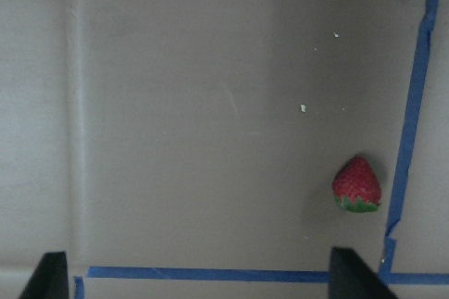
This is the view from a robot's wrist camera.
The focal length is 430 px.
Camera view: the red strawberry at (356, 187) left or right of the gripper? Right.
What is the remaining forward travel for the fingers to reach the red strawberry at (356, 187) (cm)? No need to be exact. About 12 cm.
